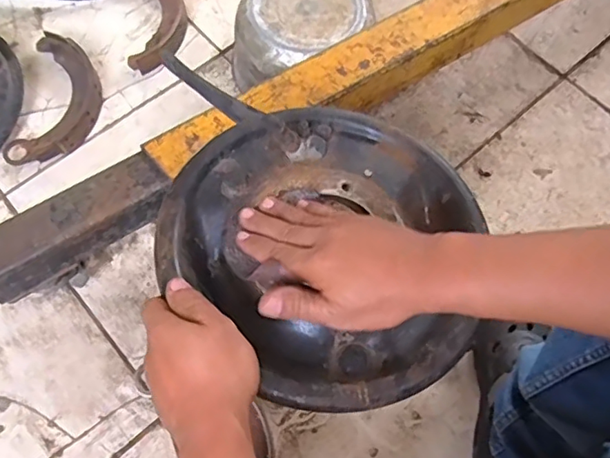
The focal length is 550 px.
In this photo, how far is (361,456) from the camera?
67.7 cm

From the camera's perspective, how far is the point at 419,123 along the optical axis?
864mm

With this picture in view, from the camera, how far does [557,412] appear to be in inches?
20.69

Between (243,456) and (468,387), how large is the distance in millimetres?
466

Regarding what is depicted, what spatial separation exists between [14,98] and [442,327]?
28.75 inches

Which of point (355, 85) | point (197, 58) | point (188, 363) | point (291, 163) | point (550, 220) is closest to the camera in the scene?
point (188, 363)

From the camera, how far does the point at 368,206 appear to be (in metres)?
0.48

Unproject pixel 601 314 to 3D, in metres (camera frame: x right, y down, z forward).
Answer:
(0.174, 0.050, 0.322)

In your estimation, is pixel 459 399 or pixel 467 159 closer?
pixel 459 399

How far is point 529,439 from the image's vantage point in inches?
21.84

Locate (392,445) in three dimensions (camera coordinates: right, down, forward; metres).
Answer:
(0.108, 0.269, 0.682)

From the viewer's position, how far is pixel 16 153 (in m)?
0.80

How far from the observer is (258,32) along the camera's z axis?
30.11 inches

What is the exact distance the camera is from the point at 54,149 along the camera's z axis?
31.97 inches

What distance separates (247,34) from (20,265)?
1.404ft

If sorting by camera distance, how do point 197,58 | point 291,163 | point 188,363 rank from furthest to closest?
point 197,58 → point 291,163 → point 188,363

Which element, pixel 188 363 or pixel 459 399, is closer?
pixel 188 363

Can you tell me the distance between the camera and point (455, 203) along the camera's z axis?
1.589 ft

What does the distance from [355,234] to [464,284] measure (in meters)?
0.08

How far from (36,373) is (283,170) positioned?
45.6 cm

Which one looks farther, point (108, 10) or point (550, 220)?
point (108, 10)

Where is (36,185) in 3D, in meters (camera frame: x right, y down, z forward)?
(-0.392, -0.063, 0.804)

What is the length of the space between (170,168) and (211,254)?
0.21 m
